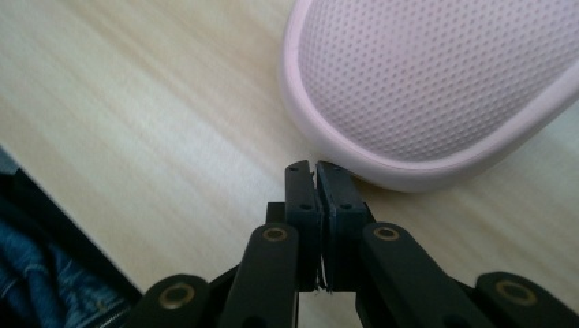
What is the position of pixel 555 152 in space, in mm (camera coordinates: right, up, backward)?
(93, 4, -102)

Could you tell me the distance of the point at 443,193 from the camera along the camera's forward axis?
11.0 centimetres

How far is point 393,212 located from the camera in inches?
4.49

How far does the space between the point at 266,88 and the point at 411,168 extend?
0.066 m

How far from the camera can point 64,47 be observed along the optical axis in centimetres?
14.9

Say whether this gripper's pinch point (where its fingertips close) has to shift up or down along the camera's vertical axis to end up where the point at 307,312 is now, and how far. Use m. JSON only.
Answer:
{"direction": "down", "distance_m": 0.052}

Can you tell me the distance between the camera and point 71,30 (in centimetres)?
14.8

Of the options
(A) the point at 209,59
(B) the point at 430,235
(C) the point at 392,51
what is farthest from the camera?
(A) the point at 209,59

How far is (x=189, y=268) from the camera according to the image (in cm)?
13.2

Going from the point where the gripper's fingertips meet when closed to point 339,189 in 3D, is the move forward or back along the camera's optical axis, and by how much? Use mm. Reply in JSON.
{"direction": "back", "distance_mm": 29}

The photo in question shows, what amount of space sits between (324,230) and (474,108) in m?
0.056

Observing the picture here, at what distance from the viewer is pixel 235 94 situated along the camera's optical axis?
12.8cm

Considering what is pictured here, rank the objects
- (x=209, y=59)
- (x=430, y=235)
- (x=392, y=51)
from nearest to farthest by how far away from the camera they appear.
(x=392, y=51) → (x=430, y=235) → (x=209, y=59)

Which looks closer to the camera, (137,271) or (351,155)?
(351,155)

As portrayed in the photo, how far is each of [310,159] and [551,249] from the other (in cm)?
9.0

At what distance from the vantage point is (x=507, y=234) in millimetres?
105

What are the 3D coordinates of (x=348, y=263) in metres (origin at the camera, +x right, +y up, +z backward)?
(0.016, -0.025, -0.077)

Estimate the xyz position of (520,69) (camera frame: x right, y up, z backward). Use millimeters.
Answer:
(64, 26, -80)

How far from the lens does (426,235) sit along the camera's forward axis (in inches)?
4.38

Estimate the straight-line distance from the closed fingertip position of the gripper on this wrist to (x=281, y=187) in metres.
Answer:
0.016

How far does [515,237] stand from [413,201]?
0.036 metres

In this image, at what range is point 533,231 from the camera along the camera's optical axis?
104 mm

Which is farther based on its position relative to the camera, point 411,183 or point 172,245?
point 172,245

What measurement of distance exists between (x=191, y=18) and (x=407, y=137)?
0.107m

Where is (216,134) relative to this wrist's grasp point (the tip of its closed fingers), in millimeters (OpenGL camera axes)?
(-41, 22, -18)

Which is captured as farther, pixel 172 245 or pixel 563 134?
pixel 172 245

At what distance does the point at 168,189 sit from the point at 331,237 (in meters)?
0.089
